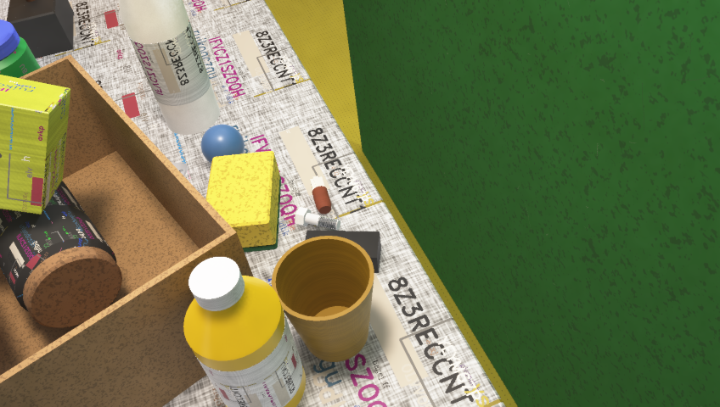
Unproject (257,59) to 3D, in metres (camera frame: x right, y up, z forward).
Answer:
(-0.125, 0.176, 0.755)

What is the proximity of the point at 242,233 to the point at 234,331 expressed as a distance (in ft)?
0.570

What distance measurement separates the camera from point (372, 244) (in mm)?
516

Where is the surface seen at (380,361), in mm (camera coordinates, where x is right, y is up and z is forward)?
(16, -120, 468)

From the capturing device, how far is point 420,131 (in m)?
1.212

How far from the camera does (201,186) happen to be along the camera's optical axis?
2.015ft

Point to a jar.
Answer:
(58, 262)

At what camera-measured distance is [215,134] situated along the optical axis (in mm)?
601

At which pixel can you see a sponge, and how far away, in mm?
(248, 197), 544 mm

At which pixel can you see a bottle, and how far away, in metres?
(242, 337), 0.370 metres

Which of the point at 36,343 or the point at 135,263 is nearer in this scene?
the point at 36,343

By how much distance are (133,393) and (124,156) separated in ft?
0.921

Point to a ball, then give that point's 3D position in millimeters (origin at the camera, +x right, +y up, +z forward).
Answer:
[222, 142], at (-134, 60, 599)

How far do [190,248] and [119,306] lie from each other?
18.1 centimetres

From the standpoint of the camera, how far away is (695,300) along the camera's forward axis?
1.959 ft

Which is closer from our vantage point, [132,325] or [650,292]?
[132,325]

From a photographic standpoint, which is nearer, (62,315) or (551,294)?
(62,315)

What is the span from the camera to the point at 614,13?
1.861 ft

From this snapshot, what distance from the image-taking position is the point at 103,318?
14.72 inches

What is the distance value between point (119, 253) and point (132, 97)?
0.794ft

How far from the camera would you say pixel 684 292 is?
1.999 ft
